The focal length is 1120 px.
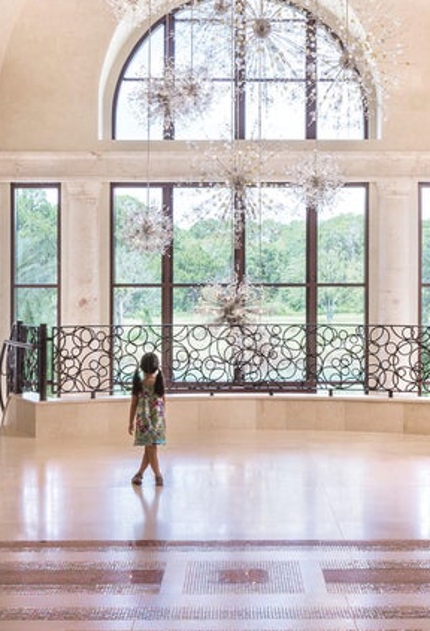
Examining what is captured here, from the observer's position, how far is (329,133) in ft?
52.5

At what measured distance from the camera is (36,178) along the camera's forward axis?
16016 mm

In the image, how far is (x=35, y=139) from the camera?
52.2ft

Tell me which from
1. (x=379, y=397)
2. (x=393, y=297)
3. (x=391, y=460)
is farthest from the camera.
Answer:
(x=393, y=297)

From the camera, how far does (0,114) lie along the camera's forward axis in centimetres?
1584

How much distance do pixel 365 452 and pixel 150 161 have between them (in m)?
7.04

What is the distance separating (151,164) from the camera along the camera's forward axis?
628 inches

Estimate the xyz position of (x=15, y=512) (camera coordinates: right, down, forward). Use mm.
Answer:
(-1327, 1301, 7699)

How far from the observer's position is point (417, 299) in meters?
16.3

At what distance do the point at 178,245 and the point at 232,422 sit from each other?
218 inches

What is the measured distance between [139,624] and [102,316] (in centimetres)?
1122

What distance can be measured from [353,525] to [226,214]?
8.60 m

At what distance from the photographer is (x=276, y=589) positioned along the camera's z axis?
5816 millimetres

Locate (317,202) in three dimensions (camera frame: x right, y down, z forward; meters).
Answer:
(1.16, -1.29, 12.71)

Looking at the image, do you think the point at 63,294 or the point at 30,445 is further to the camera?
the point at 63,294

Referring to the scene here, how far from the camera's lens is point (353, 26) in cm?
1588

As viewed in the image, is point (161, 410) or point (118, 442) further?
point (118, 442)

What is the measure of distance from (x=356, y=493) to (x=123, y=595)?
3.01 meters

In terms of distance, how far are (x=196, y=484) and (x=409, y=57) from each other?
898 centimetres

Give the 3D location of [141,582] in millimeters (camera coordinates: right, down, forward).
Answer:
(-379, 1368, 5979)

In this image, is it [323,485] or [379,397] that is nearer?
[323,485]

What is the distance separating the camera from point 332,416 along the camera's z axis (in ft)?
38.4

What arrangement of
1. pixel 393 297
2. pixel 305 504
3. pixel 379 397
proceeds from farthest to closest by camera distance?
pixel 393 297 → pixel 379 397 → pixel 305 504
